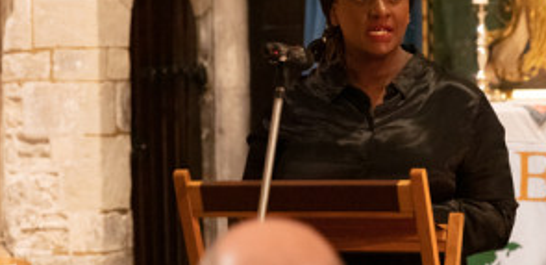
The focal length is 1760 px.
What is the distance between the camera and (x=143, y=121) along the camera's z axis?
8.32 m

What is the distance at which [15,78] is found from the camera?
7.94m

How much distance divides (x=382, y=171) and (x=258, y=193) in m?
0.37

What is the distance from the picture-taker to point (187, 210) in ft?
11.0

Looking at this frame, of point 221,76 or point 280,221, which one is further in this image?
point 221,76

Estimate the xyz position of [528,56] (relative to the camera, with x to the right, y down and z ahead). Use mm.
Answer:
(1111, -330, 7643)

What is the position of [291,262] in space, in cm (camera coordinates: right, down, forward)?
(2, 12, 156)

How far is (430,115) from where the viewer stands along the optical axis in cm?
351

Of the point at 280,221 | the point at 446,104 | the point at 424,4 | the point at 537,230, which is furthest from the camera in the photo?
the point at 424,4

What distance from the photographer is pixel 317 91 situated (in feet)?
11.9

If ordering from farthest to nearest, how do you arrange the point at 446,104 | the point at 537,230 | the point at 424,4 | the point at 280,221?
the point at 424,4
the point at 537,230
the point at 446,104
the point at 280,221

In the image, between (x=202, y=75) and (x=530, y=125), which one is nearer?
(x=530, y=125)

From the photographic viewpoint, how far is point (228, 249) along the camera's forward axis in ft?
5.17

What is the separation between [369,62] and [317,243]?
2.00 m

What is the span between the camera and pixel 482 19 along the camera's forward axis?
7354 millimetres

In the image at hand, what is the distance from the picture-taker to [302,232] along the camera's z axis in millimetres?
1605

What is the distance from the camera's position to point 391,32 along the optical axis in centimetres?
354

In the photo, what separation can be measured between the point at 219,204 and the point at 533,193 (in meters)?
3.36

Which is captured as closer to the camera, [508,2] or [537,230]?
[537,230]

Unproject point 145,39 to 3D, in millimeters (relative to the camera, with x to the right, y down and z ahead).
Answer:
(-608, -441, 8356)

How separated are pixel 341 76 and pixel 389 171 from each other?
0.81 ft

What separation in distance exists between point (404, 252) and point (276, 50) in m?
0.48

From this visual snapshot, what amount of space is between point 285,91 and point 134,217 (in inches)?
189
